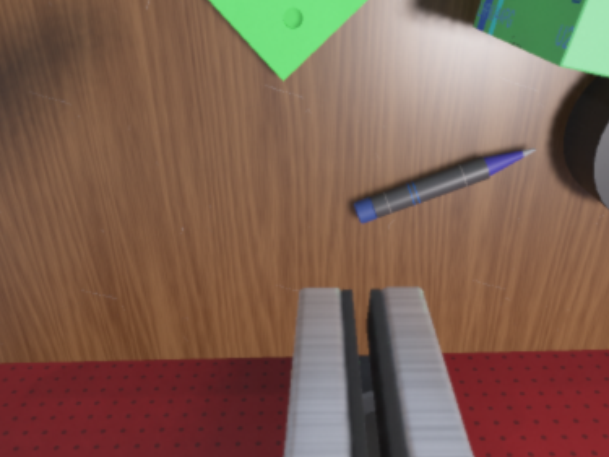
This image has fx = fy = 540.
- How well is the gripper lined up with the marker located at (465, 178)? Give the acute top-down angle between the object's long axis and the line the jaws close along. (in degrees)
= 22
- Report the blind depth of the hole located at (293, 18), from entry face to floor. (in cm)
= 0.5
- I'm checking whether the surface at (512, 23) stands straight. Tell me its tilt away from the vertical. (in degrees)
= 0
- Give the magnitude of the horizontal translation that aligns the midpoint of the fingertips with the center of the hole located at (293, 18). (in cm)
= 2.7
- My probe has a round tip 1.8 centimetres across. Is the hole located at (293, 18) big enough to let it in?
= No
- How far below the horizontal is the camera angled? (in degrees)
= 63
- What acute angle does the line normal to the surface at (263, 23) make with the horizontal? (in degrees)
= 90
